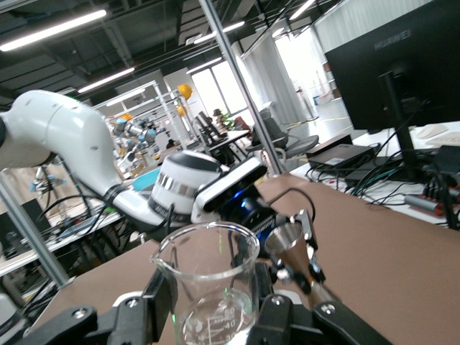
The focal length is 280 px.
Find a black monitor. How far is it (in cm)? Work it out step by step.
Pixel: (397, 72)
Endpoints: (386, 23), (435, 122)
Span in the image = √((435 − 386)² + (122 − 23)²) = 110 px
Real span ≈ 31.6 cm
Depth = focal length × real span / span in the image = 280 × 31.6 / 110 = 80.4 cm
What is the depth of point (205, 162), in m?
0.353
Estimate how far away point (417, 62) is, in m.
0.750
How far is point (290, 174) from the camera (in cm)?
135.6
